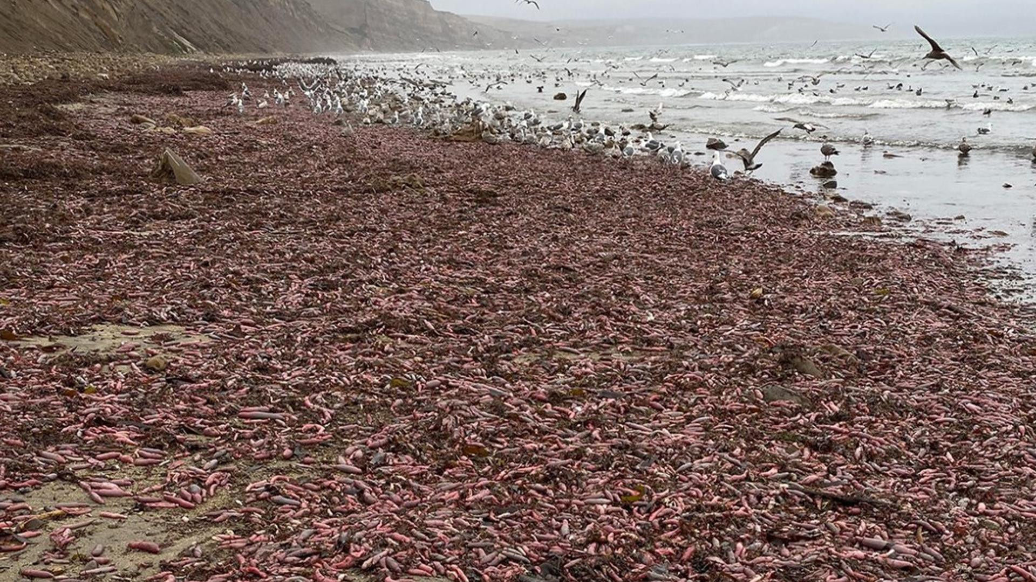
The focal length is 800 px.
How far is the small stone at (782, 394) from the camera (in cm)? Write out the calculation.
Endpoints: (762, 394), (807, 399)
Real size ≈ 35.6 cm
Apparent size = √((807 - 762)² + (399 - 394)²) = 45 px
Depth = focal length · real size / apparent size = 800 · 35.6 / 45 = 632.9 cm
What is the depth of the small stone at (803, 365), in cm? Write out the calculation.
Endpoints: (789, 359), (822, 373)
Real size ≈ 30.5 cm
Apparent size = √((822 - 789)² + (373 - 359)²) = 36 px
Depth = focal length · real size / apparent size = 800 · 30.5 / 36 = 677.8 cm
